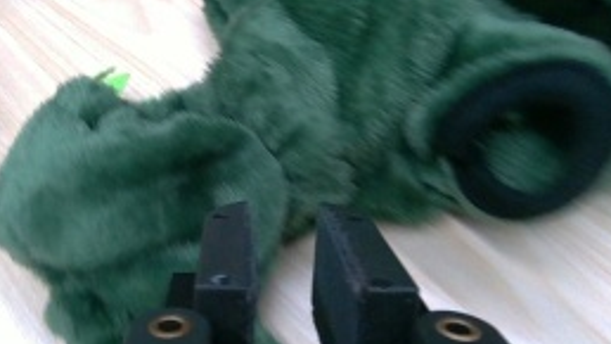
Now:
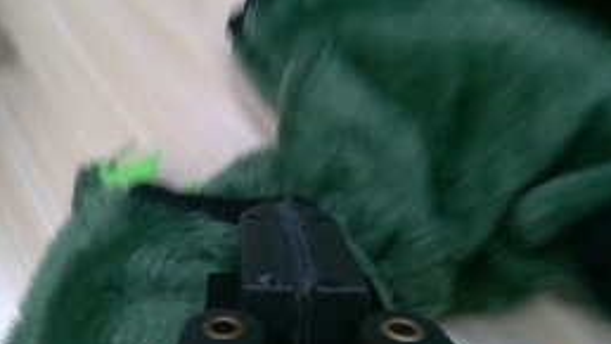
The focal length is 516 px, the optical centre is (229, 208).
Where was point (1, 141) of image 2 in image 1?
out of view
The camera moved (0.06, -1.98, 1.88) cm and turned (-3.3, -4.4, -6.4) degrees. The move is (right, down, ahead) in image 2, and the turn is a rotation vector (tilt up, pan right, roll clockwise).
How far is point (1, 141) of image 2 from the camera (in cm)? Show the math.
Match in image 1: out of view, so can't triangulate
Estimated depth ~ 20.0 cm
